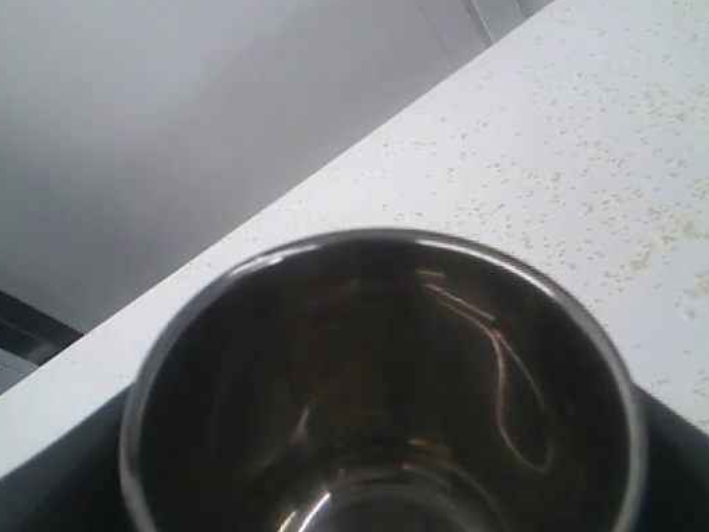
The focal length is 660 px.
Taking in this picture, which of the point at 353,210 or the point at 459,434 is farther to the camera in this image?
the point at 353,210

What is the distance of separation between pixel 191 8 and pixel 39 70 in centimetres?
19.6

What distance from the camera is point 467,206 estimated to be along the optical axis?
0.409 m

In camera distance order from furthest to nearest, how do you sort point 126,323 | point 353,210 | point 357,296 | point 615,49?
point 126,323 → point 353,210 → point 615,49 → point 357,296

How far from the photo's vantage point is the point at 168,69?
84.8 centimetres

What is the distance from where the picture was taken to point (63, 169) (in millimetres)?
894

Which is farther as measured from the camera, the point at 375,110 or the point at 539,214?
the point at 375,110

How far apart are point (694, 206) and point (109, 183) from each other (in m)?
0.788

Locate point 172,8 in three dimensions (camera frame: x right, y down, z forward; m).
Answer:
(-0.219, -0.310, 0.798)

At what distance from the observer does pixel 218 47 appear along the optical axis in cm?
84.6

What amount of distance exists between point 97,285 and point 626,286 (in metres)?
0.877

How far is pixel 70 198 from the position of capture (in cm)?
92.3

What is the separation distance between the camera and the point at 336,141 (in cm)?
99.2

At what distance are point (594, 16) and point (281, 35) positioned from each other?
0.516 metres

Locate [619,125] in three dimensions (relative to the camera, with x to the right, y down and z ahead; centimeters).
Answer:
(15.3, -8.1, 37.8)

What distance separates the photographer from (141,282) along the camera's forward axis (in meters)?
1.054

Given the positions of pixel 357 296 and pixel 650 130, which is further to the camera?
pixel 650 130

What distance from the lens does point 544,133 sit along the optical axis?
40.5 cm

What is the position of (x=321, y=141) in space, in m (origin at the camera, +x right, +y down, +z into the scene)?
(-0.049, -0.186, 0.984)

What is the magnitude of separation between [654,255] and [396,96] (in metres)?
0.697

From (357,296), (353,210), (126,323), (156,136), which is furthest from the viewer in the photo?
(156,136)

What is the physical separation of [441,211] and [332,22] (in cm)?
54.1

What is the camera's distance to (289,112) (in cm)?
93.7
